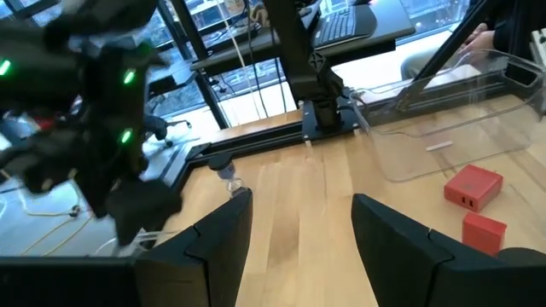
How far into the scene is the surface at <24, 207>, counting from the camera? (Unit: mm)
3025 millimetres.

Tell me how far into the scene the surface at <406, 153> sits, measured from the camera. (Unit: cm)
Roughly 41.7 centimetres from the viewpoint.

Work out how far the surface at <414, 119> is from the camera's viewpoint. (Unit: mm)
Approximately 562 millimetres.

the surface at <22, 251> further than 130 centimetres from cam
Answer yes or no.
Yes.

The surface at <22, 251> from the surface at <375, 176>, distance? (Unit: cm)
It's about 306.5 centimetres.

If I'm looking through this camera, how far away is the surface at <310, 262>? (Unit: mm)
About 388 millimetres.

